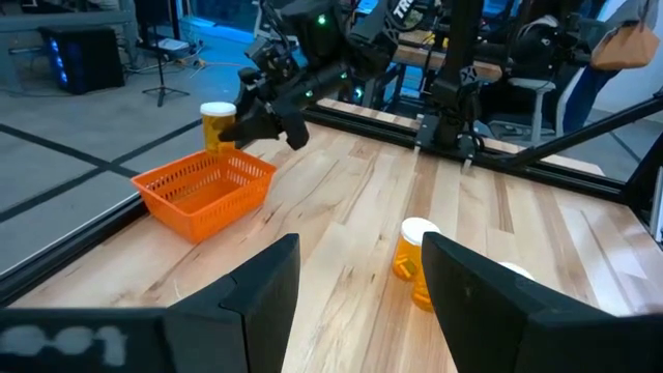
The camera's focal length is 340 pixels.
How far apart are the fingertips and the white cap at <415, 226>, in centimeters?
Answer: Looks like 28.6 centimeters.
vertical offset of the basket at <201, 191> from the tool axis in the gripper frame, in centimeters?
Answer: Move the gripper 11.3 centimeters down.
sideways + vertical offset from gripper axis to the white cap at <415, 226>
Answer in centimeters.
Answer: Move 8.2 centimeters right and 11.4 centimeters down.
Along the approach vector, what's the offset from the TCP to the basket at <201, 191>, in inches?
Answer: 14.2 inches or so.
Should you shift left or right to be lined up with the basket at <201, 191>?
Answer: Hmm, left.
